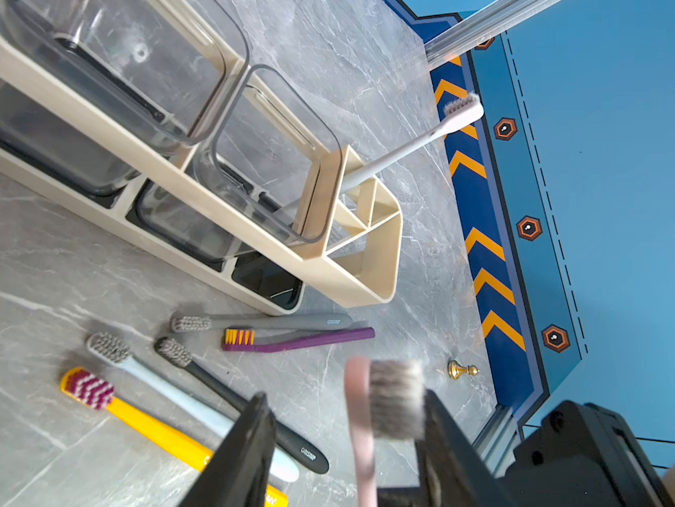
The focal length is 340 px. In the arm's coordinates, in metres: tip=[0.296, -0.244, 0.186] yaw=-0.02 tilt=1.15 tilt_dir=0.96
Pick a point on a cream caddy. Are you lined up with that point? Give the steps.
Cream caddy: pixel (165, 163)
Spot straight below the gripper: (111, 388)
Offset right in the image: about -0.034 m, after correcting for the viewing angle (in raw pixels, the point is right of the landing spot)
Offset up in the image: about 0.084 m
Image right, in the arm's axes = (cos(yaw), sin(yaw)) = (cos(-0.02), sin(-0.02)) = (1.000, -0.020)
Image up, in the arm's axes = (-sin(yaw), cos(yaw)) = (0.020, 1.000)
Move = offset right * image right + offset up * image up = -0.034 * (1.000, -0.020) + 0.084 * (0.020, 1.000) = (-0.032, 0.085) m
New position = tip + move = (0.296, -0.244) + (-0.032, 0.085) = (0.264, -0.159) m
Length of the move = sqrt((-0.032)^2 + 0.085^2) = 0.091 m
Lined up (within 0.02 m)? 0.091 >= 0.02, so no
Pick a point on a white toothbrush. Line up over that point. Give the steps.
White toothbrush: pixel (408, 148)
Spot straight below the gripper: (111, 388)
Offset right in the image: about 0.088 m
Offset up in the image: about 0.132 m
Image right, in the arm's axes = (cos(yaw), sin(yaw)) = (cos(-0.02), sin(-0.02)) = (1.000, -0.020)
Image up, in the arm's axes = (-sin(yaw), cos(yaw)) = (0.020, 1.000)
Move = offset right * image right + offset up * image up = 0.088 * (1.000, -0.020) + 0.132 * (0.020, 1.000) = (0.091, 0.130) m
New position = tip + move = (0.296, -0.244) + (0.091, 0.130) = (0.387, -0.114) m
Length of the move = sqrt(0.091^2 + 0.130^2) = 0.159 m
Lined up before the move (within 0.02 m)? 0.159 >= 0.02, so no
